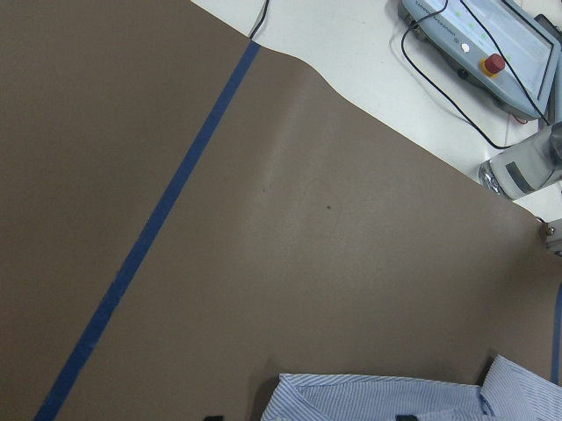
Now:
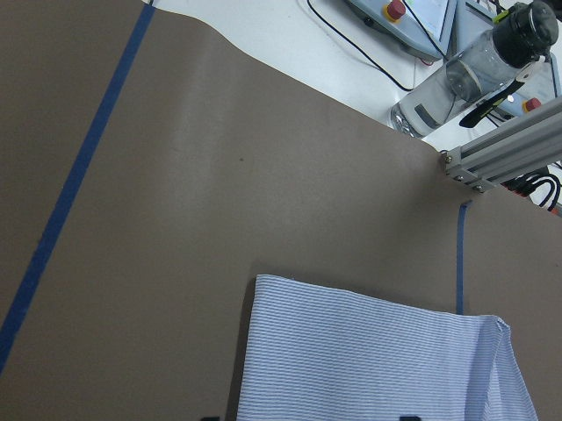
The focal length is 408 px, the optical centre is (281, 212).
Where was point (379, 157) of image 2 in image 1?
[474, 220]
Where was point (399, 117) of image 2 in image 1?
[488, 176]
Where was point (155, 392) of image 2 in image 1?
out of view
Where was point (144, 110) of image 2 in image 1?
[237, 147]
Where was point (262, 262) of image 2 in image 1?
[339, 323]
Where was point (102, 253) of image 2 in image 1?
[178, 293]
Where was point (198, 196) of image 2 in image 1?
[281, 242]
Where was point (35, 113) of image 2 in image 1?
[133, 140]
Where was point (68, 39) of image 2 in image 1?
[174, 70]
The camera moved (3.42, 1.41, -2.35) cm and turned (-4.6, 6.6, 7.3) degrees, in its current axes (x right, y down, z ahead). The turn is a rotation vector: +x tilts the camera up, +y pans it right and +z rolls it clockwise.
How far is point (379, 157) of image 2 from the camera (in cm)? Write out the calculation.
Same point in image 1: (474, 220)
Lens distortion: small
With the camera's turn undone = (474, 220) rotated by (4.6, -6.6, -7.3) degrees = (417, 167)
Disparity in x = 417 - 379 = 38 px
Pixels from centre = 417 - 281 = 136 px
Depth = (focal length * move right - pixels from centre * move ahead) / disparity = (408 * 3.42 - 136 * (-2.35)) / 38 = (1395.36 - (-319.6)) / 38 = 1714.96 / 38 = 45.1 cm
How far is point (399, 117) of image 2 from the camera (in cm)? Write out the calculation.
Same point in image 1: (488, 176)
Lens distortion: small
With the camera's turn undone = (488, 176) rotated by (4.6, -6.6, -7.3) degrees = (426, 123)
Disparity in x = 426 - 399 = 27 px
Pixels from centre = 426 - 281 = 145 px
Depth = (focal length * move right - pixels from centre * move ahead) / disparity = (408 * 3.42 - 145 * (-2.35)) / 27 = (1395.36 - (-340.75)) / 27 = 1736.11 / 27 = 64.3 cm
